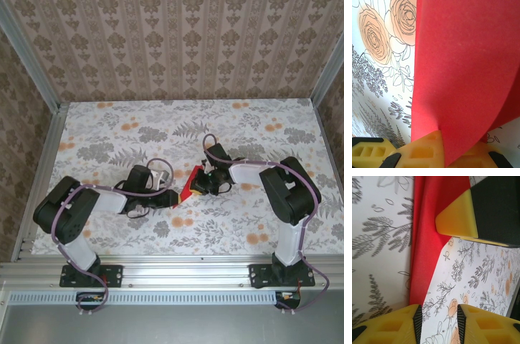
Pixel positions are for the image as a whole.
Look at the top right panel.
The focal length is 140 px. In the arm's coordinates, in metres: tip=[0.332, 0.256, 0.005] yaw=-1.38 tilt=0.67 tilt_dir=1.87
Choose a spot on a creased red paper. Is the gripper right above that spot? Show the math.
Creased red paper: at (470, 70)
Spot straight below the gripper: (444, 136)
Error right in the image ≈ 0.017 m
Error up in the image ≈ 0.055 m
Image right, in the arm's axes = (cos(yaw), sin(yaw)) = (cos(-1.38), sin(-1.38)) = (0.190, -0.982)
Image up, in the arm's axes = (-sin(yaw), cos(yaw)) = (0.982, 0.190)
Move = error right × image right + error up × image up = 0.017 × (0.190, -0.982) + 0.055 × (0.982, 0.190) = (0.057, -0.006) m
Target = tip + move = (0.332, 0.256) + (0.057, -0.006) = (0.389, 0.250) m
Distance to move = √(0.057² + (-0.006)²) = 0.057 m
Lined up (within 0.02 m)? 0.057 ≥ 0.02, so no
